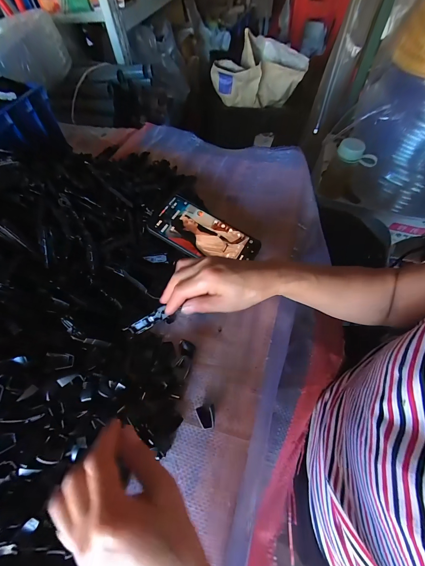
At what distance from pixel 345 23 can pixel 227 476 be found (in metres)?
1.237

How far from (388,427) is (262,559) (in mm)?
271

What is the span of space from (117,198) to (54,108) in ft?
1.768

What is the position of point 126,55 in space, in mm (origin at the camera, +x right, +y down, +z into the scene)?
(-279, -728, 814)

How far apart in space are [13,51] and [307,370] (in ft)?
3.034

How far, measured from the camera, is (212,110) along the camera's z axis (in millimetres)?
1072

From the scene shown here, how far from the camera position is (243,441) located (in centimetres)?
27.1

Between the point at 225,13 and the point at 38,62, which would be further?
the point at 225,13

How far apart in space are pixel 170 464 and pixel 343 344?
12.08 inches

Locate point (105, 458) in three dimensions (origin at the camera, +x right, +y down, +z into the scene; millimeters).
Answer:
(-81, 132, 188)

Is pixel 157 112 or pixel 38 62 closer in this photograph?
pixel 38 62

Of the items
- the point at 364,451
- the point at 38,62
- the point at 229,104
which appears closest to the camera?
the point at 364,451

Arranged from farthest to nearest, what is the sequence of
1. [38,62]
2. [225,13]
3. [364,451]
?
[225,13]
[38,62]
[364,451]

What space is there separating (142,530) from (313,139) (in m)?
1.232

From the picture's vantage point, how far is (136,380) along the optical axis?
0.294m

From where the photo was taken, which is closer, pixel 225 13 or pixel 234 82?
pixel 234 82

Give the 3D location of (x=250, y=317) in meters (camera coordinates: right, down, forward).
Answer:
(0.049, 0.046, 0.338)

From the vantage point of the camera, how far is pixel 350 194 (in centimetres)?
75.9

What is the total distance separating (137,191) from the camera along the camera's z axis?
1.335 ft

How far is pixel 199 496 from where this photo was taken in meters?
0.245

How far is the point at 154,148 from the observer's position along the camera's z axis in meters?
0.544

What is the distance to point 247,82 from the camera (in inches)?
37.16

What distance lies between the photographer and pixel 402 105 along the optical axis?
2.005 ft
